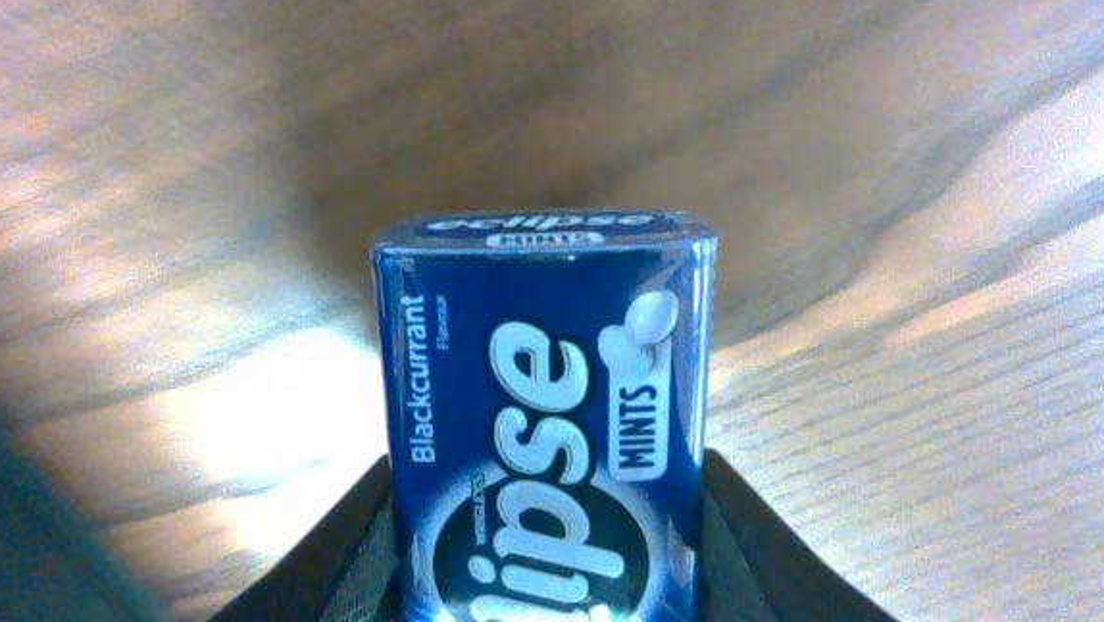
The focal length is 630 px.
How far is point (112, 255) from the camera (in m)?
0.104
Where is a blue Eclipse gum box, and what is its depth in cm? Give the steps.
Position in the image: (547, 305)
Opposite edges: (387, 415), (704, 415)
Apparent size = 704 - 387 = 317 px
Physical size: about 3.9 cm
Distance from the camera = focal length * physical size / apparent size = 630 * 3.9 / 317 = 7.8 cm
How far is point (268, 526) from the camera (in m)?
0.123
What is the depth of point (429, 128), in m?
0.100
